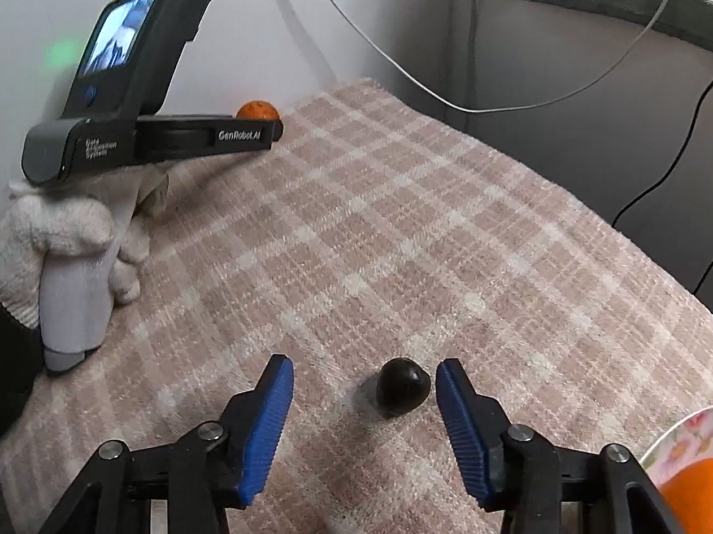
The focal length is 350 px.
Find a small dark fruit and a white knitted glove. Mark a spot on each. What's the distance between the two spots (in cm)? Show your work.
Small dark fruit: pixel (404, 385), depth ≈ 13.3 cm
White knitted glove: pixel (74, 214), depth ≈ 11.8 cm
Gap across the image ≈ 16.5 cm
Depth gap = 13.3 - 11.8 = 1.5 cm
Distance = √(gap across the image² + depth gap²) = √(16.5² + 1.5²) = 16.6 cm
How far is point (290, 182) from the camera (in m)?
0.239
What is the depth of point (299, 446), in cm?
13.6
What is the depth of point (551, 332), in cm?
15.7
